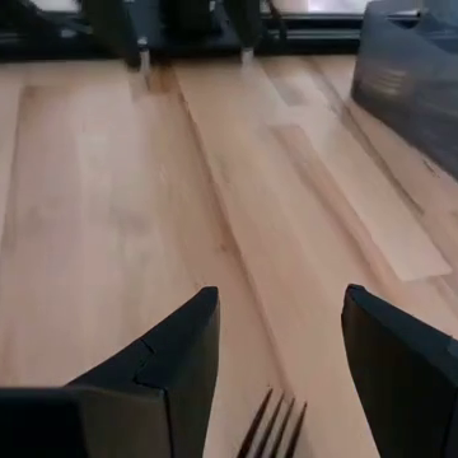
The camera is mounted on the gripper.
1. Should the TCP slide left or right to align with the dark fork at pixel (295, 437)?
right
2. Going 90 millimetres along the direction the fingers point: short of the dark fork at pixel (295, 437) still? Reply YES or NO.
NO.
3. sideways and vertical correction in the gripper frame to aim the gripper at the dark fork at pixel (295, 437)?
Right 11 millimetres, then down 99 millimetres.
